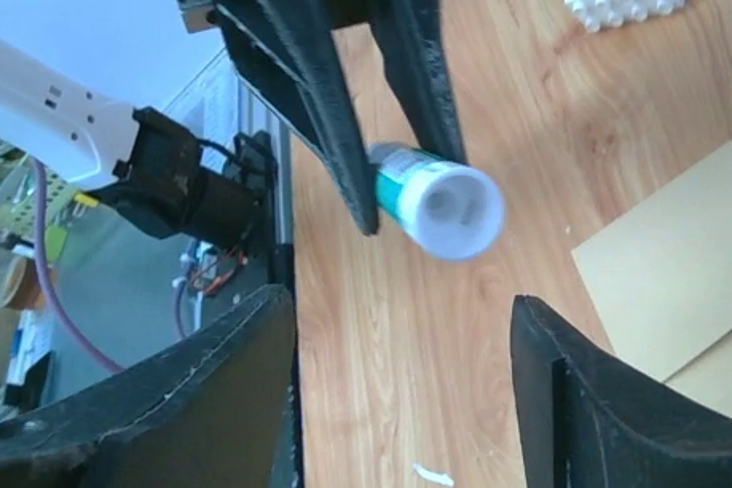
For my lab report, what is the width of the green-and-white glue stick?
Around 1.9 centimeters across.
How far away does the green-and-white glue stick sit from the point where this was shot?
The camera is 13.9 centimeters from the green-and-white glue stick.
